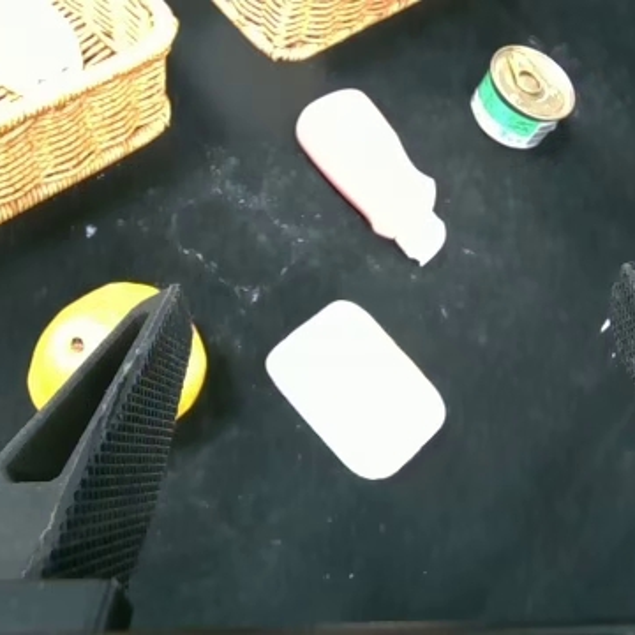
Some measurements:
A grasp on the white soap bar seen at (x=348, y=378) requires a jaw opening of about 8.7 cm.
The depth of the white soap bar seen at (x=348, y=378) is 29.4 cm.
